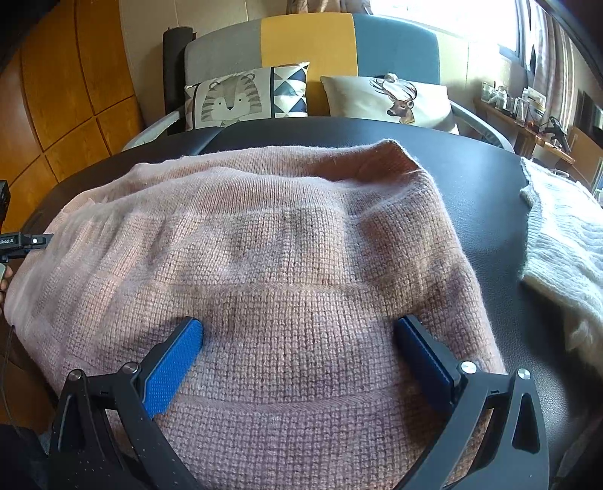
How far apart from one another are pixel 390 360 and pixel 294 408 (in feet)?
0.155

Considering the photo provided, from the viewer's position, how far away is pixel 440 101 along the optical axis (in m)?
0.606

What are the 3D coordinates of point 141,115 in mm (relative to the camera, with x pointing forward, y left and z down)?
(1057, 1017, -882)

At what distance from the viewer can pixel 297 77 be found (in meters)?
0.668

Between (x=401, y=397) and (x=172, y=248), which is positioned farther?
(x=172, y=248)

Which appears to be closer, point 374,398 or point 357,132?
point 374,398

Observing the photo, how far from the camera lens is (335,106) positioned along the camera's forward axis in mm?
688

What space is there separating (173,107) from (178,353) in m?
1.225

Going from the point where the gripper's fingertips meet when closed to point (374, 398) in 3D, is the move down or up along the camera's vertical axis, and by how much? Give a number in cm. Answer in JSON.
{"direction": "down", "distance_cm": 2.7}

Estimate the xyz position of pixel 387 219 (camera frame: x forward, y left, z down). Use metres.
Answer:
(0.130, -0.054, -0.018)

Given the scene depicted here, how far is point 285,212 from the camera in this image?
0.144 meters

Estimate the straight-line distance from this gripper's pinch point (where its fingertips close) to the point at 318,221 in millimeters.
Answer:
56

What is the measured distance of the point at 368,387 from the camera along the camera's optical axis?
0.084 m

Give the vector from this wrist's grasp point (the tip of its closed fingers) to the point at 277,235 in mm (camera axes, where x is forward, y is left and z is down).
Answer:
(4, 13, -45)

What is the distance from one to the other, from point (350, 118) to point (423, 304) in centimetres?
40.0

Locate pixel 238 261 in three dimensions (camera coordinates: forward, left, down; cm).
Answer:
(12.4, 3.2, 0.6)

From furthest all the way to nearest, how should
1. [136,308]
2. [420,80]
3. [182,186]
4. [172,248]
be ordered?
[420,80], [182,186], [172,248], [136,308]

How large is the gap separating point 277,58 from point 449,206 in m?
0.886

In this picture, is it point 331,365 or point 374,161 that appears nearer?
point 331,365

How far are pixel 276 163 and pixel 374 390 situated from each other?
0.644 feet

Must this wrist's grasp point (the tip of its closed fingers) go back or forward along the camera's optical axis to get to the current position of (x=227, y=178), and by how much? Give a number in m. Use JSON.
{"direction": "forward", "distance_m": 0.037}

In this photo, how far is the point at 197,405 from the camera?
7.9 centimetres

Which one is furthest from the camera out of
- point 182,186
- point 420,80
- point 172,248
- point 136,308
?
point 420,80

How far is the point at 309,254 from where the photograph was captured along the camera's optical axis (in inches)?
4.88

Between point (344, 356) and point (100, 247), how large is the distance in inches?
7.35

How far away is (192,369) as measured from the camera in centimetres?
9.0

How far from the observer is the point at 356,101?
2.097 ft
